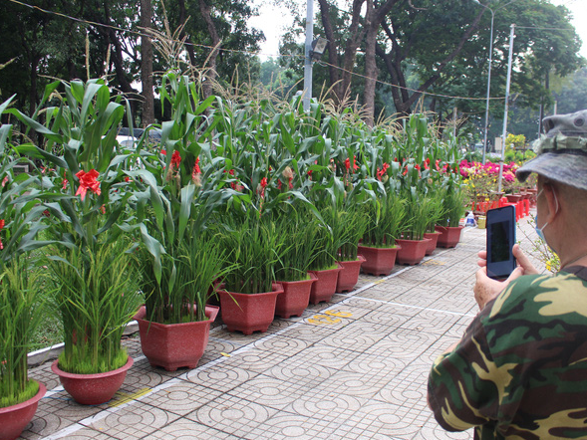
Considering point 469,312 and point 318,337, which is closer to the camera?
point 318,337

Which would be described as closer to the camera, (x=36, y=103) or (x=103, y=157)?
(x=103, y=157)

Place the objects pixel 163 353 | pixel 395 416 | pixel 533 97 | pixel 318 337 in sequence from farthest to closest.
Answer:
pixel 533 97, pixel 318 337, pixel 163 353, pixel 395 416

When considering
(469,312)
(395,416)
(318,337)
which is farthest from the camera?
(469,312)

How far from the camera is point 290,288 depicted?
228 inches

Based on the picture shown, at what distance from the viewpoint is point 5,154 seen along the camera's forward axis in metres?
3.90

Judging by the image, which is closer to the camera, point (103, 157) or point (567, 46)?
point (103, 157)

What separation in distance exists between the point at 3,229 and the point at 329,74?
29642 mm

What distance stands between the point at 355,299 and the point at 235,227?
2.18m

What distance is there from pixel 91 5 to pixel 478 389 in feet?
82.2

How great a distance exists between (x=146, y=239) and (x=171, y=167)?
824mm

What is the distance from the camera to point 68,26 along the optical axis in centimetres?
2153

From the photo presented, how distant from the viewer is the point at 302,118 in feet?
20.9

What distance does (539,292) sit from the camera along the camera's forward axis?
1167mm

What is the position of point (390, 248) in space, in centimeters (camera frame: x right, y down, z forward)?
(148, 43, 818)

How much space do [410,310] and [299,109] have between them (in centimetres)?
281

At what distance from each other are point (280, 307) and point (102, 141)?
111 inches

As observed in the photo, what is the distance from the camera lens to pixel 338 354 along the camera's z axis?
4.87 metres

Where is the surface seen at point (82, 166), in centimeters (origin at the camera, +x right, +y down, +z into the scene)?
(-147, -37, 382)

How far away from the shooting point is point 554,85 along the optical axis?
135 ft

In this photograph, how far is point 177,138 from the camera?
4.44m

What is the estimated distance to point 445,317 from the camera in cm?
608

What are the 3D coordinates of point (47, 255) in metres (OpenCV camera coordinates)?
(-1.67, 0.24, 3.76)
